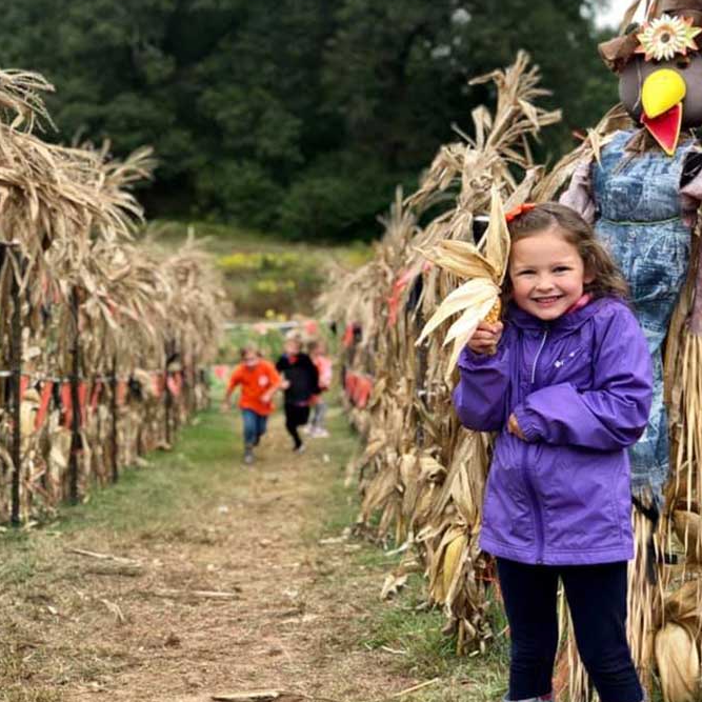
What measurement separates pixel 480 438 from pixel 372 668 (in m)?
0.96

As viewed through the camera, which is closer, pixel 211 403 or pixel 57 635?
pixel 57 635

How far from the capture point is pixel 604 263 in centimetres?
306

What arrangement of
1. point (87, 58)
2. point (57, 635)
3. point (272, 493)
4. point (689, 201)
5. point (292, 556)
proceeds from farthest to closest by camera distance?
point (87, 58) → point (272, 493) → point (292, 556) → point (57, 635) → point (689, 201)

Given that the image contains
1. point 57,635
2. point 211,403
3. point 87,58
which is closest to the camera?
point 57,635

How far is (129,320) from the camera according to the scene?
965 cm

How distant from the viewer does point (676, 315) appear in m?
3.52

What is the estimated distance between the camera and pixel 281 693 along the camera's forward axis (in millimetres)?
4049

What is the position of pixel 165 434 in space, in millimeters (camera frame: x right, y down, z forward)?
(-1815, 814, 11854)

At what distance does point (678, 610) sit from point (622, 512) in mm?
759

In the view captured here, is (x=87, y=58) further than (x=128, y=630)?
Yes

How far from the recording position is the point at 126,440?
10.0 m

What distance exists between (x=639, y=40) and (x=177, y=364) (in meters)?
9.98

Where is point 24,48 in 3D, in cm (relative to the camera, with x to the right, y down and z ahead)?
(-1139, -1054, 4211)

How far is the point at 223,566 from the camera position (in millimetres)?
6437

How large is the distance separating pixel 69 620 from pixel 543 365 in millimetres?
2811

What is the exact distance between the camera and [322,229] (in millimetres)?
38969

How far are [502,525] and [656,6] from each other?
5.68 ft

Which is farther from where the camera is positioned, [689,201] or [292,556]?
[292,556]

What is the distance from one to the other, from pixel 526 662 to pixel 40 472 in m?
4.87

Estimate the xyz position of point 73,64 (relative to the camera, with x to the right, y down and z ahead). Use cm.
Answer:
(-941, -969, 4085)

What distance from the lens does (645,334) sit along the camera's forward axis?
3.45m

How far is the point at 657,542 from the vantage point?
11.4 ft
